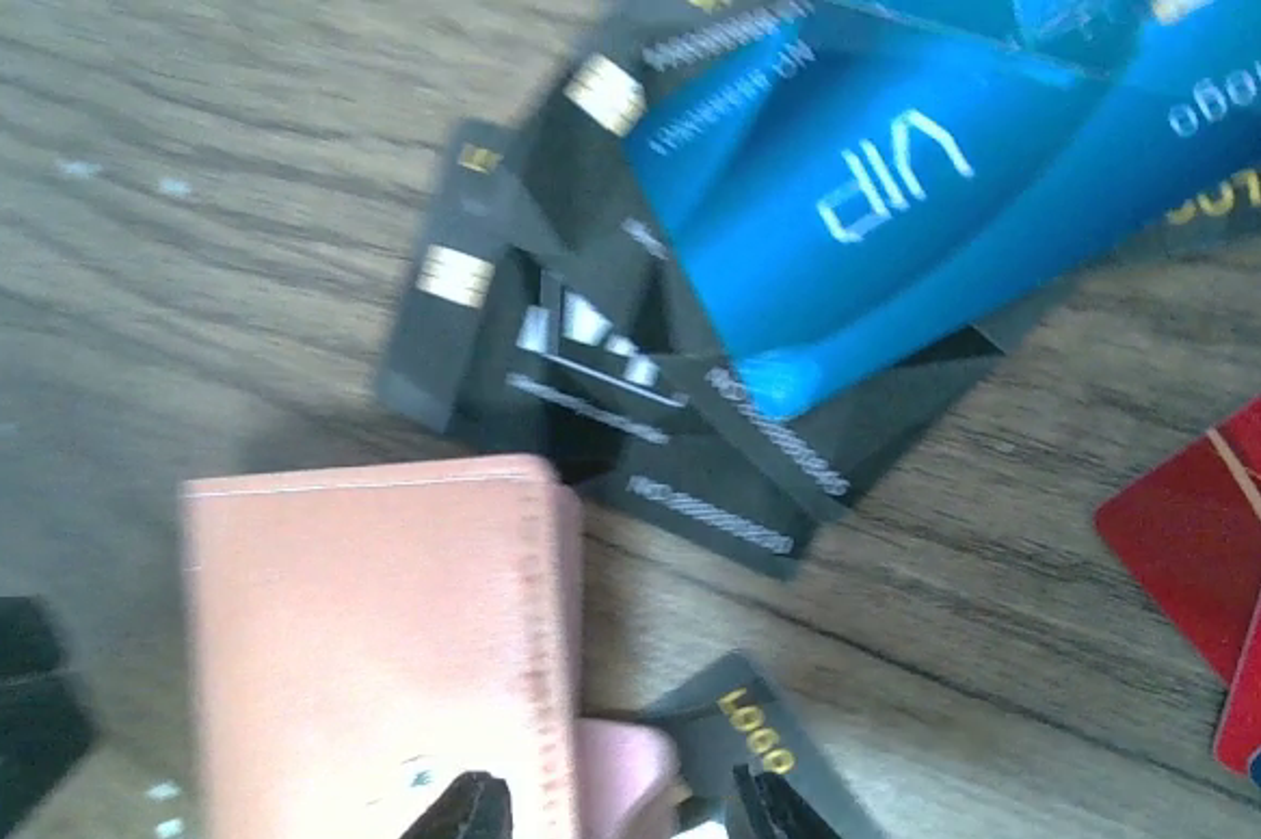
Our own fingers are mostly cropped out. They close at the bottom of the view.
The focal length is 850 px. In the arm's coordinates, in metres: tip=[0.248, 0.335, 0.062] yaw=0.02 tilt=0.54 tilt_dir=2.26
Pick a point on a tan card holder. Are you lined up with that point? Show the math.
Tan card holder: pixel (383, 621)
Going straight down, the gripper lands at: (716, 722)
Gap right in the image ≈ -0.050 m
Gap up in the image ≈ 0.017 m
Image right, in the arm's axes = (cos(yaw), sin(yaw)) = (cos(0.02), sin(0.02)) = (1.000, 0.020)
Image up, in the arm's axes = (-sin(yaw), cos(yaw)) = (-0.020, 1.000)
Move = gap right × image right + gap up × image up = -0.050 × (1.000, 0.020) + 0.017 × (-0.020, 1.000) = (-0.050, 0.016) m
New position = tip + move = (0.248, 0.335) + (-0.050, 0.016) = (0.198, 0.351) m
Distance to move = √((-0.050)² + 0.016²) = 0.052 m
Lined up (within 0.02 m)? 0.052 ≥ 0.02, so no
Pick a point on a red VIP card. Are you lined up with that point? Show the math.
Red VIP card: pixel (1192, 528)
Going straight down, the gripper lands at: (716, 722)
Gap right in the image ≈ 0.067 m
Gap up in the image ≈ 0.033 m
Image right, in the arm's axes = (cos(yaw), sin(yaw)) = (cos(0.02), sin(0.02)) = (1.000, 0.020)
Image up, in the arm's axes = (-sin(yaw), cos(yaw)) = (-0.020, 1.000)
Move = gap right × image right + gap up × image up = 0.067 × (1.000, 0.020) + 0.033 × (-0.020, 1.000) = (0.066, 0.034) m
New position = tip + move = (0.248, 0.335) + (0.066, 0.034) = (0.314, 0.369) m
Distance to move = √(0.066² + 0.034²) = 0.074 m
Lined up (within 0.02 m)? 0.074 ≥ 0.02, so no
